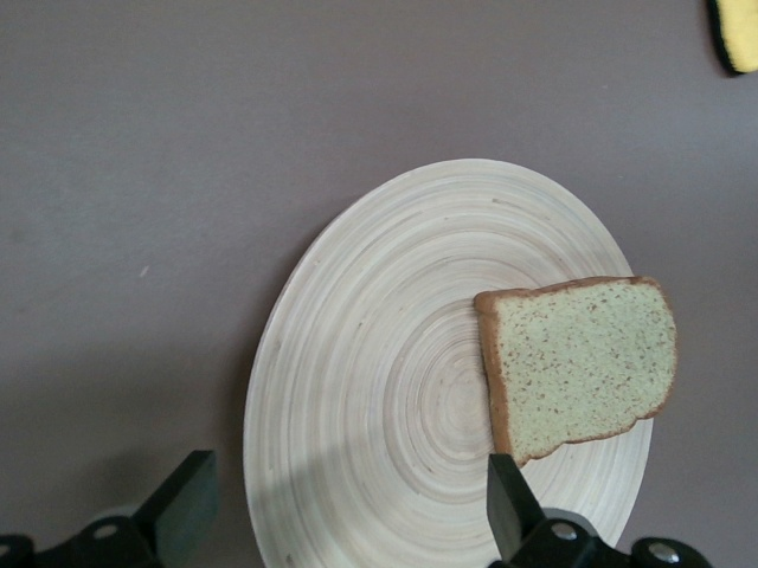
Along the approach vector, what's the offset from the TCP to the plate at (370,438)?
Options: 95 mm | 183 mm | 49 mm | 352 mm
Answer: 95 mm
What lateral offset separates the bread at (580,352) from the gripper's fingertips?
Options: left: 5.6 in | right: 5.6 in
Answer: right: 5.6 in
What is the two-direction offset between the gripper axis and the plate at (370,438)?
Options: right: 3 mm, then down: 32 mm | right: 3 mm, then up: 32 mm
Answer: right: 3 mm, then down: 32 mm
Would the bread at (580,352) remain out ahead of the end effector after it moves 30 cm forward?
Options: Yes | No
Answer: No
